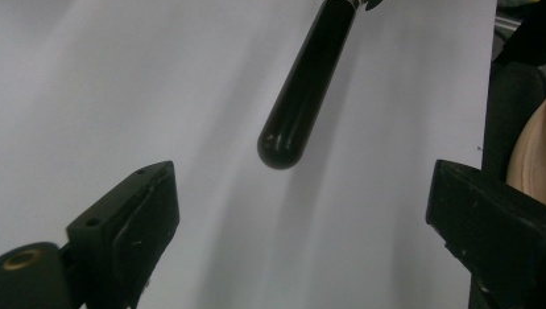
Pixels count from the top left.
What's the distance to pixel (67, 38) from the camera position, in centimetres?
18.1
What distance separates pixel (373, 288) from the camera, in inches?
5.8
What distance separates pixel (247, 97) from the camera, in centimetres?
17.6
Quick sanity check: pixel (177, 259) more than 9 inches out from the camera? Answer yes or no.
no
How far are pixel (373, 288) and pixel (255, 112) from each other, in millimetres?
116
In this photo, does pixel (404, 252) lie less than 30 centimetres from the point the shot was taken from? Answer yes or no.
yes
